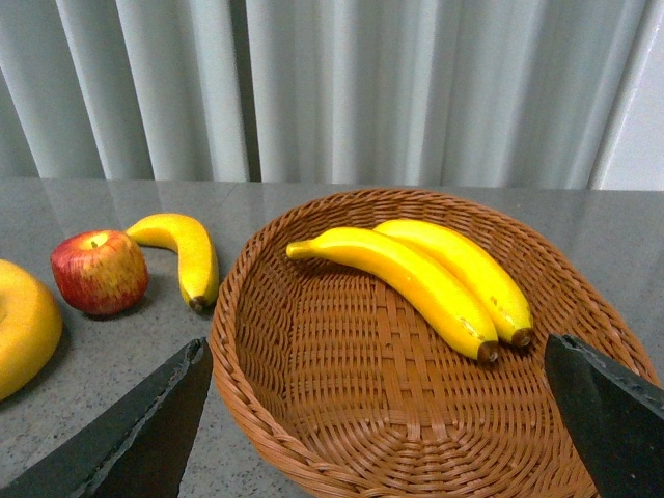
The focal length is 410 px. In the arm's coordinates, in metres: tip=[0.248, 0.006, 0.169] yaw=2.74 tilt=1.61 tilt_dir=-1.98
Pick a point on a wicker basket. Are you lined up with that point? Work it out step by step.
Wicker basket: pixel (335, 378)
Where the gripper would land if lowered straight down: below the image
Offset right in the image ~ -0.009 m
Offset up in the image ~ 0.132 m
Image right, in the arm's axes = (cos(yaw), sin(yaw)) = (cos(2.74), sin(2.74)) = (-0.920, 0.391)
Image up, in the arm's axes = (-sin(yaw), cos(yaw)) = (-0.391, -0.920)
Move = offset right * image right + offset up * image up = -0.009 * (-0.920, 0.391) + 0.132 * (-0.391, -0.920) = (-0.043, -0.125) m
Target = tip + move = (0.248, 0.006) + (-0.043, -0.125) = (0.205, -0.119) m
Length of the move = sqrt((-0.043)**2 + (-0.125)**2) = 0.132 m
Lined up (within 0.02 m)? 0.132 >= 0.02, so no
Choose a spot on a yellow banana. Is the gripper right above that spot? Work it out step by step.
Yellow banana: pixel (454, 251)
Where the gripper would land if lowered straight down: below the image
Offset right in the image ~ 0.096 m
Offset up in the image ~ 0.242 m
Image right, in the arm's axes = (cos(yaw), sin(yaw)) = (cos(2.74), sin(2.74)) = (-0.920, 0.391)
Image up, in the arm's axes = (-sin(yaw), cos(yaw)) = (-0.391, -0.920)
Move = offset right * image right + offset up * image up = 0.096 * (-0.920, 0.391) + 0.242 * (-0.391, -0.920) = (-0.183, -0.185) m
Target = tip + move = (0.248, 0.006) + (-0.183, -0.185) = (0.065, -0.179) m
Length of the move = sqrt((-0.183)**2 + (-0.185)**2) = 0.260 m
Lined up (within 0.02 m)? 0.260 >= 0.02, so no
